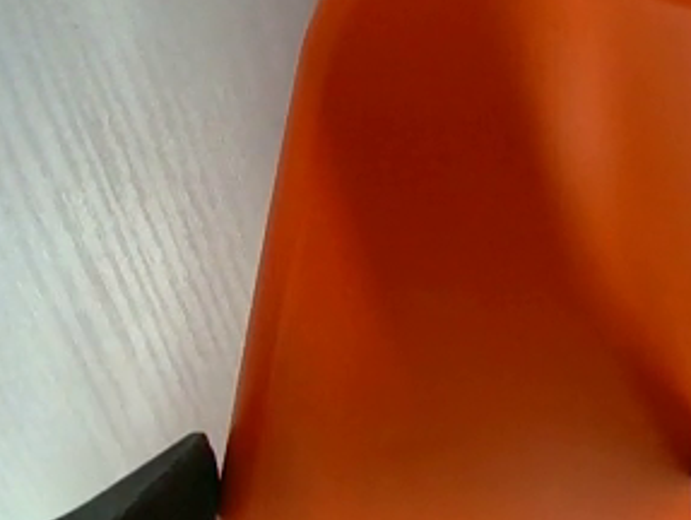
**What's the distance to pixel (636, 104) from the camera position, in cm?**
Close to 12.0 centimeters.

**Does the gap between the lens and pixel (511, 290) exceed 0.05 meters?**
Yep.

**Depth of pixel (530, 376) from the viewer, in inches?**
Its depth is about 5.2 inches.

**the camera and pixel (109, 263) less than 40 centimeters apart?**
Yep.

